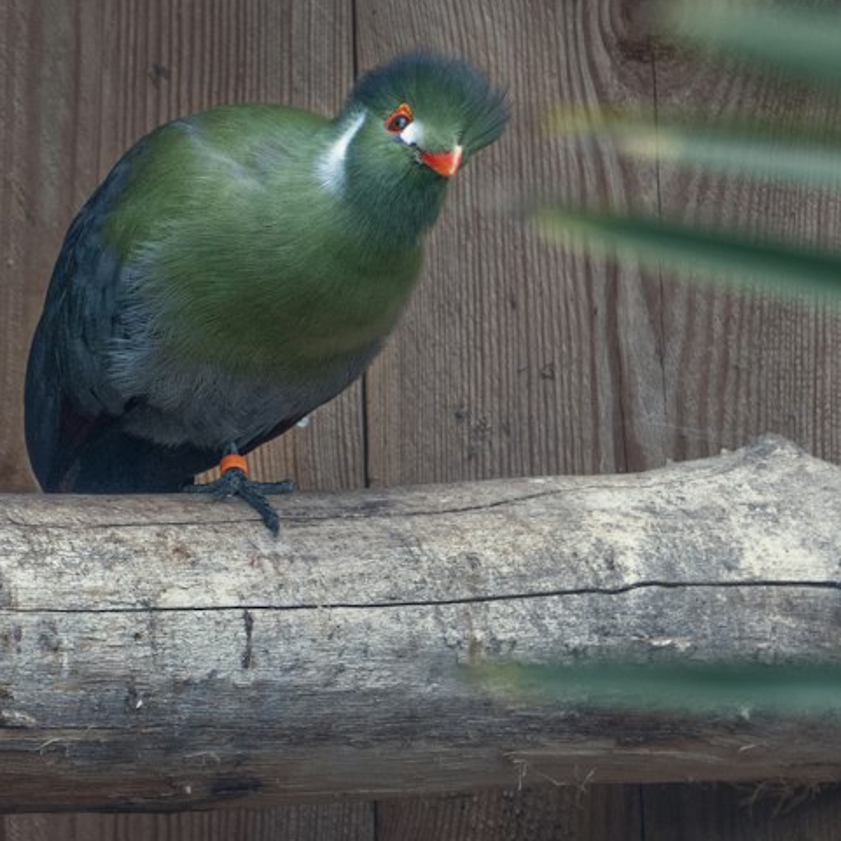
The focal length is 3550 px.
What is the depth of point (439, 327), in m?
1.134
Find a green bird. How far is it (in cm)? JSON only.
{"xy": [240, 278], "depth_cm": 115.7}
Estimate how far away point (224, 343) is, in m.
1.161
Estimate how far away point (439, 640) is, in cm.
99.8
